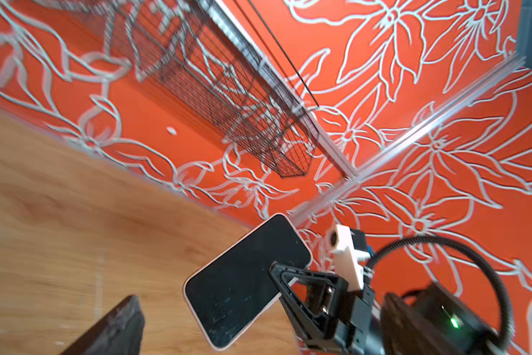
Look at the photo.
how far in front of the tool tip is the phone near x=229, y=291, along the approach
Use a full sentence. The forward offset of the phone near x=229, y=291 from the gripper's fingertips along the gripper's pointing direction is 0.111 m.
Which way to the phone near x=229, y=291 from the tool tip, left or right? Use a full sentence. The lateral correction needed for the phone near x=229, y=291 is to the left.
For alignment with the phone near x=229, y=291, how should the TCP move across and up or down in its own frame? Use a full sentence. It's 0.027 m to the left and 0.133 m down in the gripper's frame.
